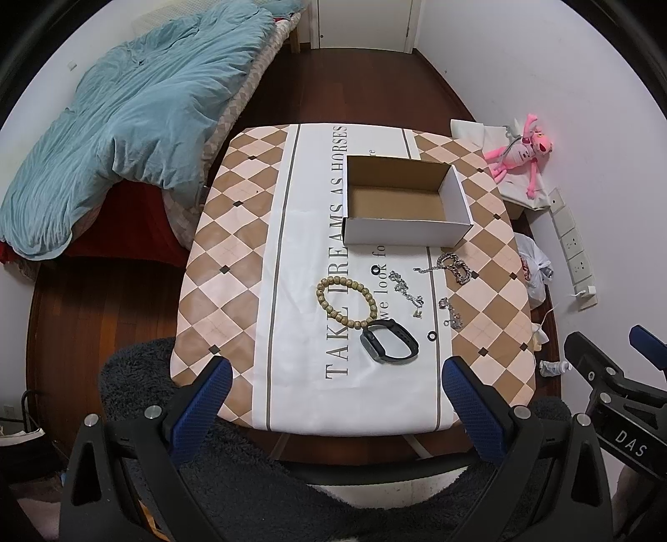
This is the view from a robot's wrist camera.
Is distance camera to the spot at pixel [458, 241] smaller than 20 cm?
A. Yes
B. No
B
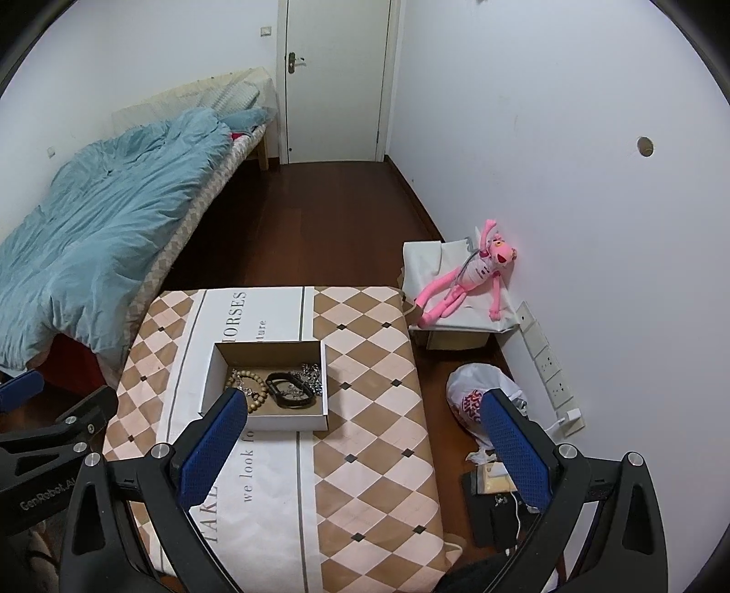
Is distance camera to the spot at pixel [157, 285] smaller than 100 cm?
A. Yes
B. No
A
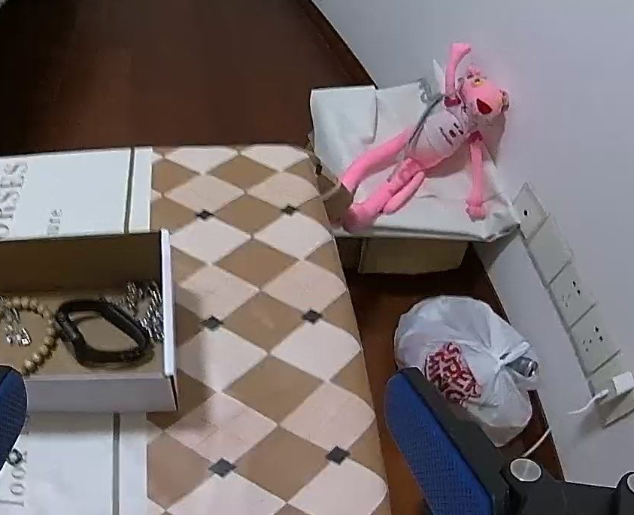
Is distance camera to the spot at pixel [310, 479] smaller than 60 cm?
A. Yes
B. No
A
